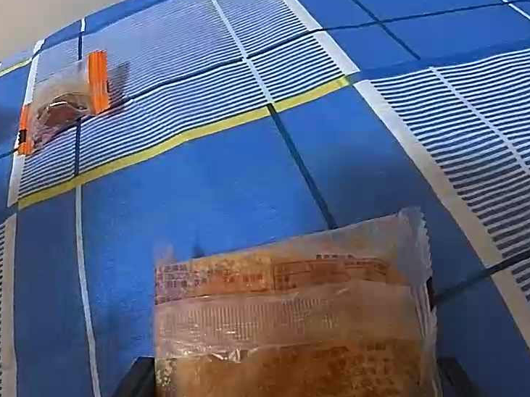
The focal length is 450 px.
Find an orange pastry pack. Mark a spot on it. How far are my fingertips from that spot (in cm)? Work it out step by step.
Where the fingertips would meet: pixel (297, 364), depth ≈ 12.9 cm
Orange pastry pack: pixel (298, 353), depth ≈ 10.5 cm
Ahead = object depth - fingertip depth = 10.5 - 12.9 = -2.4 cm
Right of the fingertips ≈ 0.0 cm
Down from the fingertips ≈ -1.0 cm
Straight-line distance = sqrt(ahead^2 + right^2 + down^2) = sqrt((-2.4)^2 + 0.0^2 + (-1.0)^2) = 2.6 cm
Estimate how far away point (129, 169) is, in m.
0.182
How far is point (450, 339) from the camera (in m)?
0.124
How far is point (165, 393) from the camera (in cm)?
10.2
